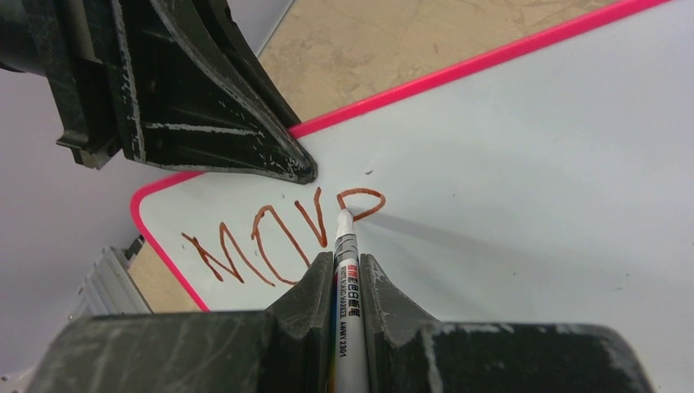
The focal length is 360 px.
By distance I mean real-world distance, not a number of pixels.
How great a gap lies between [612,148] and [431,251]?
0.10 m

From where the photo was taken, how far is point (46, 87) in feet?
1.51

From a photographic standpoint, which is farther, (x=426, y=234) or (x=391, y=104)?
(x=426, y=234)

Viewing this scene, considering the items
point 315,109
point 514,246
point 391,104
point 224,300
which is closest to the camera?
point 391,104

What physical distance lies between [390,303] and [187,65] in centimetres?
12.6

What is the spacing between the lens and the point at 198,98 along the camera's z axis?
0.512ft

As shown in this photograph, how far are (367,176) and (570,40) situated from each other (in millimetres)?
101

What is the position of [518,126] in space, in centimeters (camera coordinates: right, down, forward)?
(7.1, -3.2, 15.2)

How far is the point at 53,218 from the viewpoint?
53.8 centimetres

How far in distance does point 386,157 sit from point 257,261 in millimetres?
111

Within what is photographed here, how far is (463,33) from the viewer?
41.1cm

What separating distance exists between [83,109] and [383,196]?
13.4 cm

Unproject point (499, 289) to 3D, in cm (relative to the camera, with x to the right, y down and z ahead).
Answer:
(8.3, 5.0, 20.0)

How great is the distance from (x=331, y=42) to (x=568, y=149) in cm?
42.8

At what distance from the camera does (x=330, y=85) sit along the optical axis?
19.09 inches

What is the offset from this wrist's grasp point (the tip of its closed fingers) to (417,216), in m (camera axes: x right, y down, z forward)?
(0.035, -0.018, 0.038)

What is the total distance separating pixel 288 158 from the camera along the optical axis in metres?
0.17

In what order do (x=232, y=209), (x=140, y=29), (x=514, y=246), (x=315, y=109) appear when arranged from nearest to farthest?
(x=140, y=29)
(x=514, y=246)
(x=232, y=209)
(x=315, y=109)

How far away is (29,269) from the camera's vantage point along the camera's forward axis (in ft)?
1.80

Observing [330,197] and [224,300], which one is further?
[224,300]

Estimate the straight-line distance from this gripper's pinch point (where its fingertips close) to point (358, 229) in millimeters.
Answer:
52

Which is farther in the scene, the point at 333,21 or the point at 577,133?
the point at 333,21

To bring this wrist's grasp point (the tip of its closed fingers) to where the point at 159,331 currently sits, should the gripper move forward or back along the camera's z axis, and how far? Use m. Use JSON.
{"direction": "back", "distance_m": 0.115}

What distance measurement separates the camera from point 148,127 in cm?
15.4

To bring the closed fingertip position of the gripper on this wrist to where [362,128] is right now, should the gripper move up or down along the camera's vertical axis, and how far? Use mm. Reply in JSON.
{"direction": "up", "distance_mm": 60}

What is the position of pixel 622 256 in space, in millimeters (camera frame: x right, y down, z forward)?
(135, 28, 176)

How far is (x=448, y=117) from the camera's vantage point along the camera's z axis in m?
0.16
